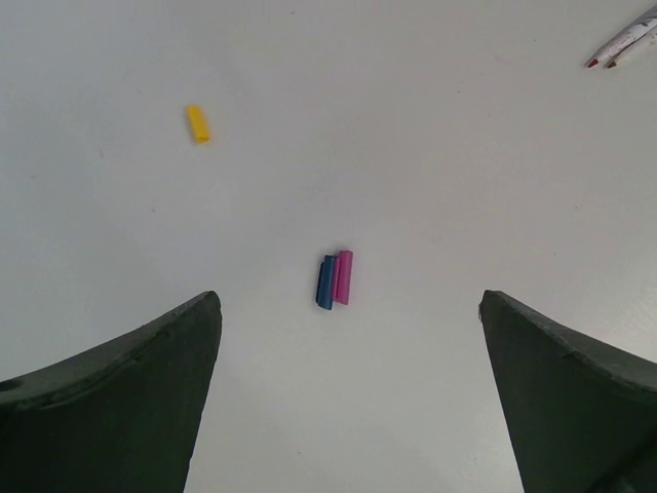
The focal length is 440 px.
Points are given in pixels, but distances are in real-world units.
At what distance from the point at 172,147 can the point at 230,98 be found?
0.07 metres

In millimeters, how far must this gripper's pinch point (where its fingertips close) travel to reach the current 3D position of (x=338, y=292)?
192

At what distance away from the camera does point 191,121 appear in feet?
1.25

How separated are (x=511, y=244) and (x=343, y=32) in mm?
218

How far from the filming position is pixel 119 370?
88 millimetres

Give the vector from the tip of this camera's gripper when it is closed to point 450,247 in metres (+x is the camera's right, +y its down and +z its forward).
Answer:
(0.085, -0.018, 0.183)

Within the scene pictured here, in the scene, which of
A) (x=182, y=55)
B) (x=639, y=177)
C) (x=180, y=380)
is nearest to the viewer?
(x=180, y=380)

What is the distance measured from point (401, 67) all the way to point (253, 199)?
16.1 centimetres

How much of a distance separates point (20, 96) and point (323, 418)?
0.40 metres

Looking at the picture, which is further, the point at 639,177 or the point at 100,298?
the point at 100,298

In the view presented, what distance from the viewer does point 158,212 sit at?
388 millimetres

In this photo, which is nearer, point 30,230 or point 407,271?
point 407,271

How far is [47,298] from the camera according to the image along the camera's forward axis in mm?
407

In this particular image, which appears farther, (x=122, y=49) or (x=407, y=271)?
(x=122, y=49)

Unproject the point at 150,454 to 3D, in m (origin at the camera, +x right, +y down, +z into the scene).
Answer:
(-0.039, 0.046, 0.100)

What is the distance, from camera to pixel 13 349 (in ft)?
1.35

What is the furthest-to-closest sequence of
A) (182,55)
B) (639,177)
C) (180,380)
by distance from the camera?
(182,55)
(639,177)
(180,380)

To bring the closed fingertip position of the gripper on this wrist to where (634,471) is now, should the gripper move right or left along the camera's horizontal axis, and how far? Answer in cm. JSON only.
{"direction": "right", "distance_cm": 4.0}

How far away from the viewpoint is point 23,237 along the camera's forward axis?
417mm

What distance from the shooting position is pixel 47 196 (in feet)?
1.36

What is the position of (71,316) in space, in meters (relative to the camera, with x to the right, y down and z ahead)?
(-0.225, 0.062, 0.401)

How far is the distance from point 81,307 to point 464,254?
0.33 m

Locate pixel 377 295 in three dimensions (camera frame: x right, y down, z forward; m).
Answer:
(0.039, 0.038, 0.342)

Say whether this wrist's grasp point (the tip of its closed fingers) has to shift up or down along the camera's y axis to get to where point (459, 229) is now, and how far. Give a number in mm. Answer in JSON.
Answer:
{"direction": "up", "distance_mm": 31}

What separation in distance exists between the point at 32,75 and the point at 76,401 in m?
0.46

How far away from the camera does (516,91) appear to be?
32.8cm

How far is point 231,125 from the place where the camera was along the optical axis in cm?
37.8
